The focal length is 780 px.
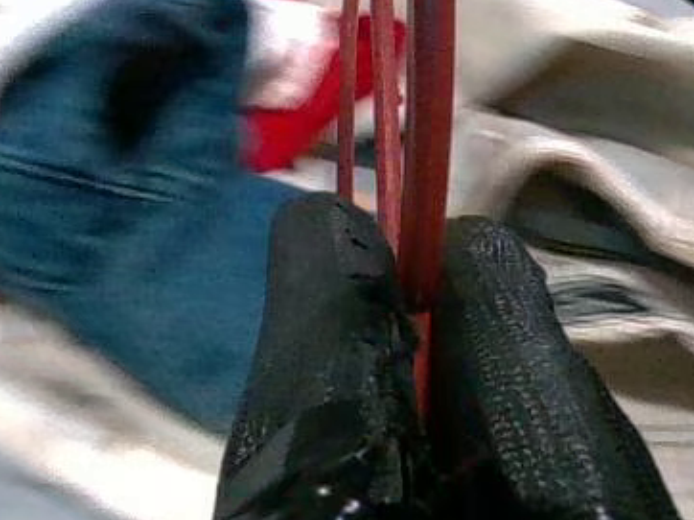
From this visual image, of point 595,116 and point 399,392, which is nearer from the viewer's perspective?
point 399,392

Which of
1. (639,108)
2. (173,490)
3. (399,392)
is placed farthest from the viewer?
(639,108)

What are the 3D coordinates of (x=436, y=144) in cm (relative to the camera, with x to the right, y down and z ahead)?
(0.8, -1.1, 7.1)

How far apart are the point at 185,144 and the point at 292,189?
48 mm

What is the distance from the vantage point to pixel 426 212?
7.5cm

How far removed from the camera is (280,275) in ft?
0.257

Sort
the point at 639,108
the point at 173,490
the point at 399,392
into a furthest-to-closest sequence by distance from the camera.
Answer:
the point at 639,108 > the point at 173,490 > the point at 399,392

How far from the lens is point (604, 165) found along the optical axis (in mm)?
252

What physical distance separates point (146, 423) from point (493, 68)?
0.676 feet

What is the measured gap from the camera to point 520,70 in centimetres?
32.1

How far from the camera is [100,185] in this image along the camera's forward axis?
22.7cm

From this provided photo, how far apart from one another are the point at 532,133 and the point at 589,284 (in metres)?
0.059

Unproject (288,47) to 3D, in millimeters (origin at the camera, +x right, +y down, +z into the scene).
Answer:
(-28, -102, 367)

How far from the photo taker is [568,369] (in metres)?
0.067

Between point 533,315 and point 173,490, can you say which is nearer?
point 533,315

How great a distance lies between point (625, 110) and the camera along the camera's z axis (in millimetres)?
322

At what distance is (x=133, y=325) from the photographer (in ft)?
0.751

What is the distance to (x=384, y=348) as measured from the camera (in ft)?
0.216

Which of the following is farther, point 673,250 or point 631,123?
point 631,123

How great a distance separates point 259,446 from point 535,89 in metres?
0.292

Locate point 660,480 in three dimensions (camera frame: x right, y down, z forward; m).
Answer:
(0.025, 0.017, 0.064)

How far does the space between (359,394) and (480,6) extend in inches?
12.61

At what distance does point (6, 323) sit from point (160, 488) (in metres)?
0.068
